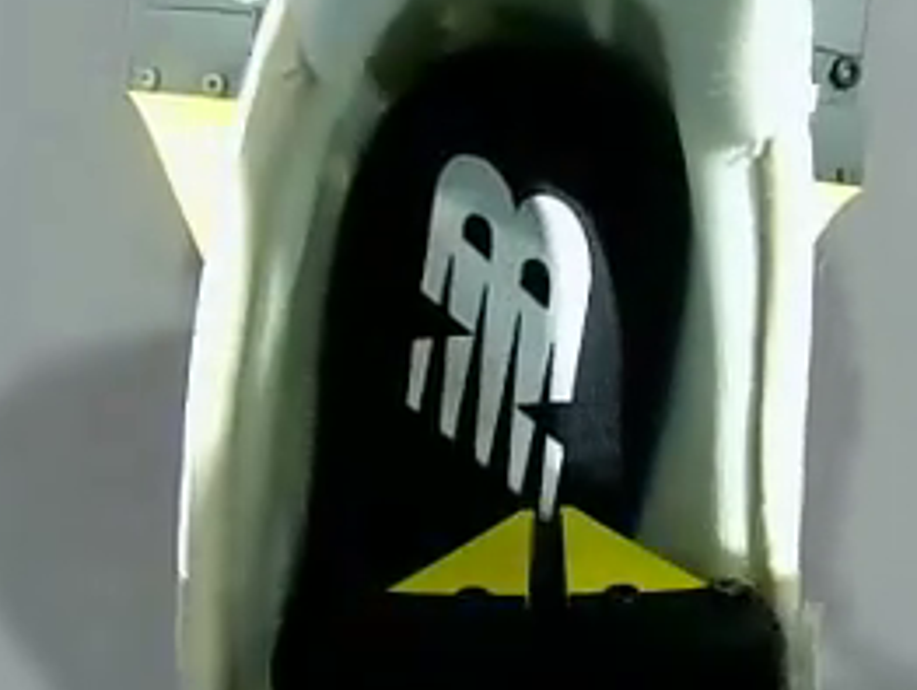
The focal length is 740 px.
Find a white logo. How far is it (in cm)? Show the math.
Pixel: (505, 264)
Edges: (479, 461), (518, 205)
Span in the image = √((518 - 479)² + (461 - 205)²) = 259 px
Physical span ≈ 4.4 cm
Distance from the camera = focal length × physical span / span in the image = 740 × 4.4 / 259 = 12.6 cm
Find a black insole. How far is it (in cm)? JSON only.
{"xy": [519, 190], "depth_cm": 12.3}
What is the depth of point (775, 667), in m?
0.07
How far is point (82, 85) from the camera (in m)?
0.15
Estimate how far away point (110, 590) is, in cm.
14.8
